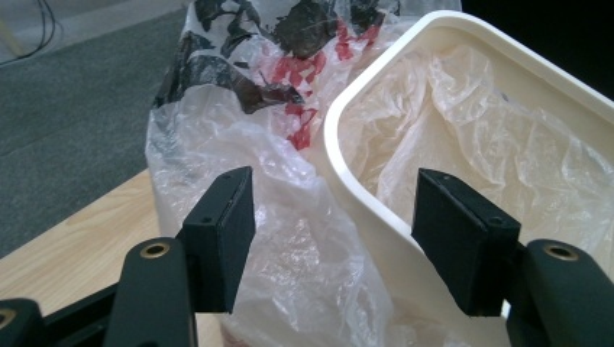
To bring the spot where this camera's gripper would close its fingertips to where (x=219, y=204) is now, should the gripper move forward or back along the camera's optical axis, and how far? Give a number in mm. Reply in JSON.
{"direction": "back", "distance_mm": 36}

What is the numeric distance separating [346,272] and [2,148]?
4.675 feet

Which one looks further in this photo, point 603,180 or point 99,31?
point 99,31

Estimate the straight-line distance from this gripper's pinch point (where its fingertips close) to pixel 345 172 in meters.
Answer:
0.015

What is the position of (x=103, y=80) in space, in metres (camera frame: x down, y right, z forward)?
(-0.387, -0.841, 1.289)

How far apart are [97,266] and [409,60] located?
16.30 inches

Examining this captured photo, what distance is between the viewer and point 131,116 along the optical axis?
1233 mm

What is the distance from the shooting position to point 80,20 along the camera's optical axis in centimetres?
142.0

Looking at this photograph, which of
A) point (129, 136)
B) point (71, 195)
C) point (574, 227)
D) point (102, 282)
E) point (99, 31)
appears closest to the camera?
point (574, 227)

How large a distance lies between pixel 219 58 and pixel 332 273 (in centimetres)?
11.1

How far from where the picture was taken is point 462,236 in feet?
0.254

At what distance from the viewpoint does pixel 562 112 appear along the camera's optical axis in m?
0.213

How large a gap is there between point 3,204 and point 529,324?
1355 millimetres

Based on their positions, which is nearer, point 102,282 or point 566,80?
point 566,80

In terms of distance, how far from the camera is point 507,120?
0.226 m

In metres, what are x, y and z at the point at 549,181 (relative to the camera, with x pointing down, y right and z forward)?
(0.005, 0.166, 0.214)

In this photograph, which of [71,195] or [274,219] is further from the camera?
[71,195]

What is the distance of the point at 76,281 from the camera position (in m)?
0.370

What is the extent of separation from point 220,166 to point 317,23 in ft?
0.446

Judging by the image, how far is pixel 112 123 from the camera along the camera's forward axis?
3.932 feet

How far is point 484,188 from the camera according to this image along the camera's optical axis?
0.772 ft

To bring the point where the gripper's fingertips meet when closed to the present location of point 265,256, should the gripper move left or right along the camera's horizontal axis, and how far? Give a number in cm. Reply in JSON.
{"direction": "left", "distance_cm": 2.5}

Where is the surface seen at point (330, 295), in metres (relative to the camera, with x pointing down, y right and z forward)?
(0.044, 0.009, 0.112)

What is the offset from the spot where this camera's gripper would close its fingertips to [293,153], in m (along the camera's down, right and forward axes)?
(-0.015, -0.015, 0.011)

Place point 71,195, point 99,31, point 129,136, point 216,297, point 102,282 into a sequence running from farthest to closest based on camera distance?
point 99,31
point 129,136
point 71,195
point 102,282
point 216,297

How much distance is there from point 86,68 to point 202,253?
1590 millimetres

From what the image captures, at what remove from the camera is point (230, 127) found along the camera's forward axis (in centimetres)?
14.4
